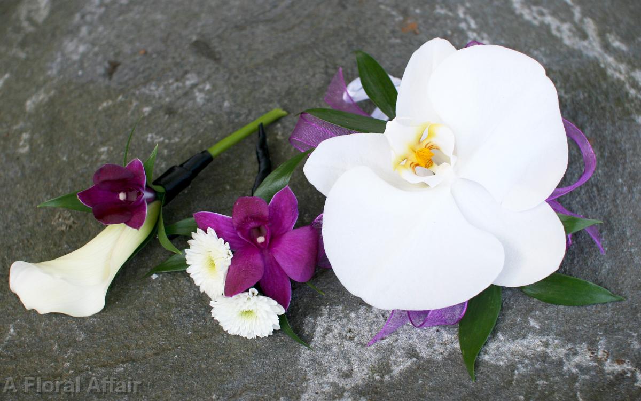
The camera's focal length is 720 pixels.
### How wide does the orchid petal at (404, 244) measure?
Around 4.5 cm

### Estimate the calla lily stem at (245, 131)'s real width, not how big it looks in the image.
Around 0.5 cm

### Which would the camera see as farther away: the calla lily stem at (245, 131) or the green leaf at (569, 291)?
The calla lily stem

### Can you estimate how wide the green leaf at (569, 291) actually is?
Around 1.1 cm

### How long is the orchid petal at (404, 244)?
Around 6.4 cm

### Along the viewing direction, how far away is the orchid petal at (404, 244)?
Around 25.2 cm

